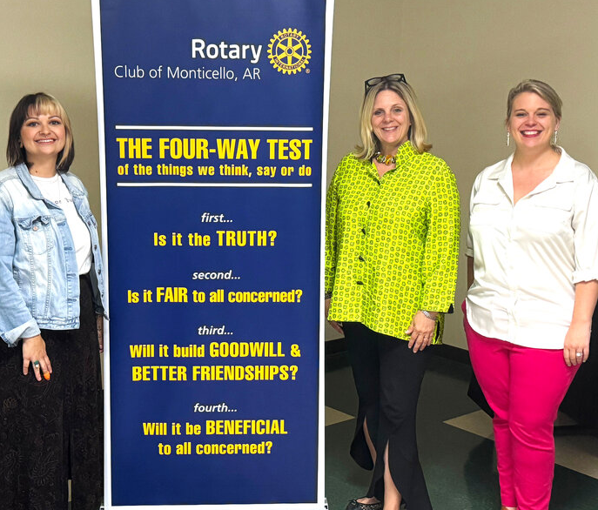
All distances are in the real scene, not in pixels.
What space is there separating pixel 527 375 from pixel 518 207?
0.56 m

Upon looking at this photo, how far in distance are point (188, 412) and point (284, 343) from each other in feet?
1.40

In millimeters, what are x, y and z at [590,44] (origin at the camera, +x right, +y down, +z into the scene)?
(1554, -1120, 3937)

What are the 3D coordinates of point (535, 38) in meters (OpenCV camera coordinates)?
(1.34, -1.23, 4.19)

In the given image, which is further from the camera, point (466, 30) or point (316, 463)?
point (466, 30)

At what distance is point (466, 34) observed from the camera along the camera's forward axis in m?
4.58

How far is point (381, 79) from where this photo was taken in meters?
2.51

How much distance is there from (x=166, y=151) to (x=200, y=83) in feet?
0.85

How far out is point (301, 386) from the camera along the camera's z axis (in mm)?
2676

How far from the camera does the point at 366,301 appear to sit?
2545mm

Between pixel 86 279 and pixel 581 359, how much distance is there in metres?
1.66

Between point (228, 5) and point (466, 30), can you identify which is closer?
point (228, 5)

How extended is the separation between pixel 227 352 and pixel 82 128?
1.57m

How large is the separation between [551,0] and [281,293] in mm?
2598

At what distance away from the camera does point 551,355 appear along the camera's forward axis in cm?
239

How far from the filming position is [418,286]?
2.49 metres

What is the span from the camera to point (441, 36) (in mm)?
4731

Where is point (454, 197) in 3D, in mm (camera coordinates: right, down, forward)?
(519, -193, 2459)

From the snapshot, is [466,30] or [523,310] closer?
[523,310]

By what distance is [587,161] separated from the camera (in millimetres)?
4023

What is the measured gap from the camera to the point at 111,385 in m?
2.62
